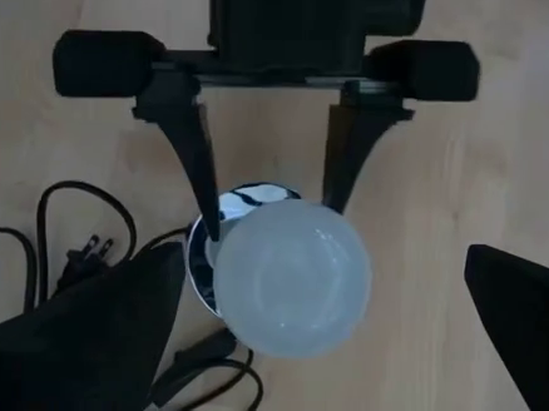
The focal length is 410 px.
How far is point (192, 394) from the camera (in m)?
0.27
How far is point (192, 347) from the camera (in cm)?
26.9
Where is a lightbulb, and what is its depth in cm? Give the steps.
Position in the image: (291, 262)
Edge pixels: (292, 199), (292, 356)
Size in the image = 356 - 199 = 157 px
Real size ~ 5.5 cm
Depth = focal length * real size / size in the image = 410 * 5.5 / 157 = 14.4 cm
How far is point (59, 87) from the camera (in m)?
0.17
